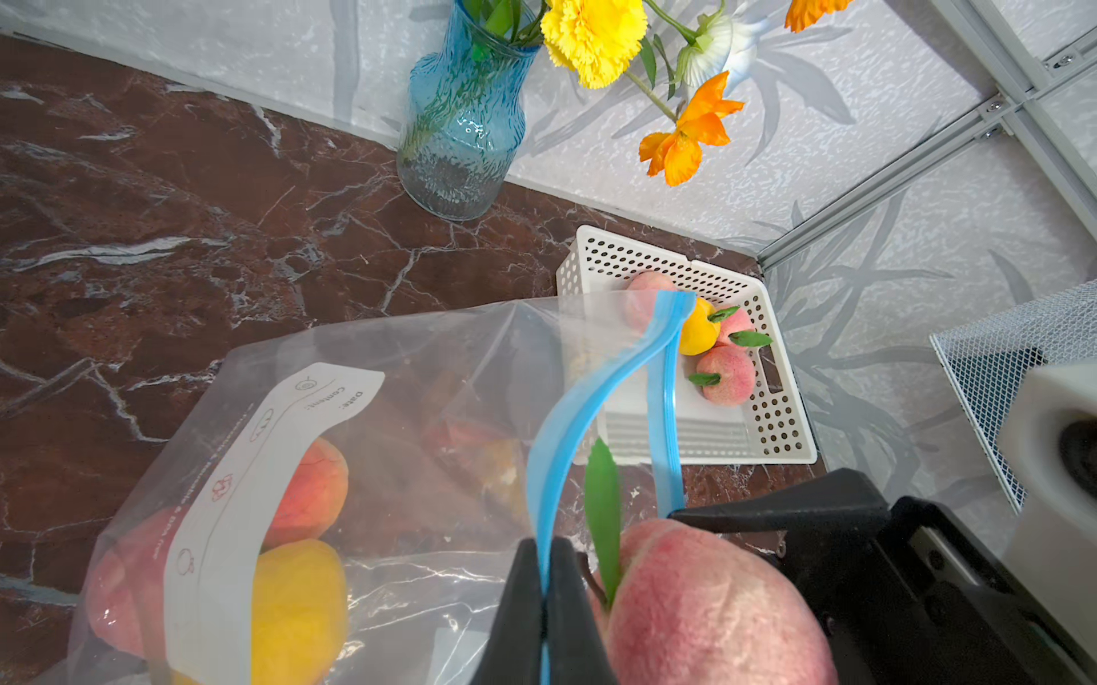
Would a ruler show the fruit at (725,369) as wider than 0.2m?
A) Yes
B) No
B)
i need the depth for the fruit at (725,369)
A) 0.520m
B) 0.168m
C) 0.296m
A)
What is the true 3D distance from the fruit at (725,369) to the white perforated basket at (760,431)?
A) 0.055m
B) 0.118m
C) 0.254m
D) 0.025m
B)
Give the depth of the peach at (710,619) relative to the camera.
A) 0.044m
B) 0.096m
B)
